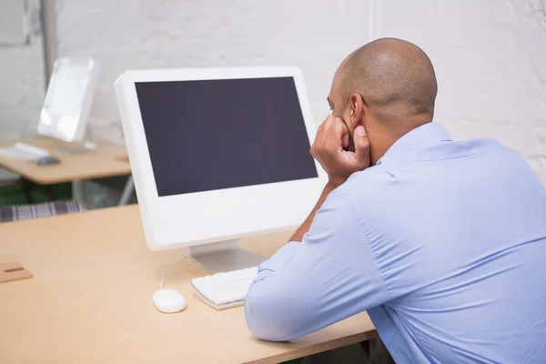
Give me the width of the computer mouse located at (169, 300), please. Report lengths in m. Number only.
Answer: 0.063
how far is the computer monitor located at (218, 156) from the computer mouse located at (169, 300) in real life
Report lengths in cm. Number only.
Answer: 35.0
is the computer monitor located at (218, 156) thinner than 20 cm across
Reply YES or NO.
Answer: NO.
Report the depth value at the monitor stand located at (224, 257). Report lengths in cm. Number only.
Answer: 228.6
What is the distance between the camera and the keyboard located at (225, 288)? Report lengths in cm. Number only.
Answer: 204.8
